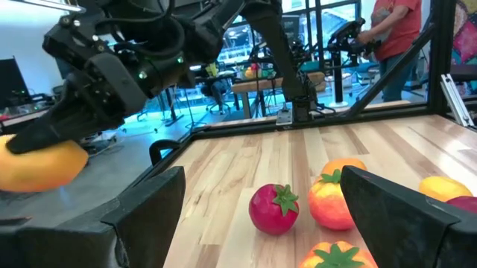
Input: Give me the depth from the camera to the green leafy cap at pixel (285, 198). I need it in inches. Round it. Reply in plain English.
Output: Approximately 13 inches.
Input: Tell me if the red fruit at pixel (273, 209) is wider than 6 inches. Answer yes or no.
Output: No.
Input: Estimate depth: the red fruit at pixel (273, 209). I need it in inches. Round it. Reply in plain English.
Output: Looks like 12 inches.
